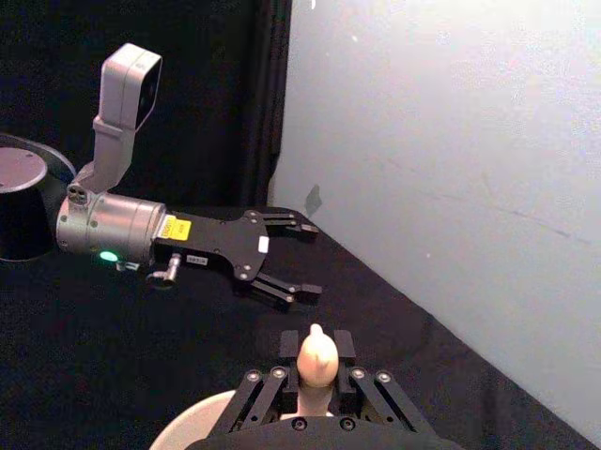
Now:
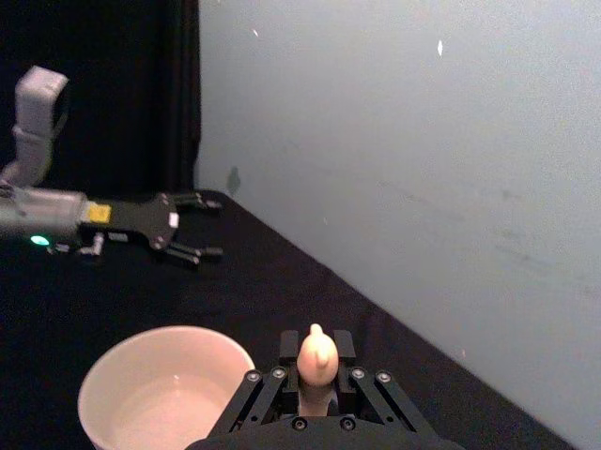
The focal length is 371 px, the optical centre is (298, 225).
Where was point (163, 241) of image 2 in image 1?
[250, 270]
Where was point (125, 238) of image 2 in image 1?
[205, 263]
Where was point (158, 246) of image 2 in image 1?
[244, 276]
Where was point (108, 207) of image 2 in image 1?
[188, 223]
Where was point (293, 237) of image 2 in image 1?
[382, 269]
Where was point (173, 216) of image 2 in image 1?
[262, 239]
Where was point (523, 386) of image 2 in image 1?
out of view
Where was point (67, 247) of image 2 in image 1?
[136, 266]
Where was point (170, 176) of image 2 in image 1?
[244, 190]
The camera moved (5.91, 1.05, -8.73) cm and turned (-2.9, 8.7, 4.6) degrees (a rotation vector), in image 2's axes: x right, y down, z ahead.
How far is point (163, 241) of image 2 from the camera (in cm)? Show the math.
In image 1: (250, 270)
Lens distortion: small
Corrected for the turn = (250, 270) rotated by (2.9, -8.7, -4.6) degrees = (195, 258)
Disparity in x = 195 - 163 = 32 px
Pixels from centre = 195 - 298 = -103 px
Depth = (focal length · move right - pixels from centre · move ahead) / disparity = (371 · 5.91 - (-103) · (-8.73)) / 32 = (2192.61 - 899.19) / 32 = 1293.42 / 32 = 40.4 cm
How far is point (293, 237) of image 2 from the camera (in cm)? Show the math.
In image 1: (382, 269)
Lens distortion: small
Corrected for the turn = (382, 269) rotated by (2.9, -8.7, -4.6) degrees = (327, 245)
Disparity in x = 327 - 293 = 34 px
Pixels from centre = 327 - 298 = 29 px
Depth = (focal length · move right - pixels from centre · move ahead) / disparity = (371 · 5.91 - 29 · (-8.73)) / 34 = (2192.61 - (-253.17)) / 34 = 2445.78 / 34 = 71.9 cm
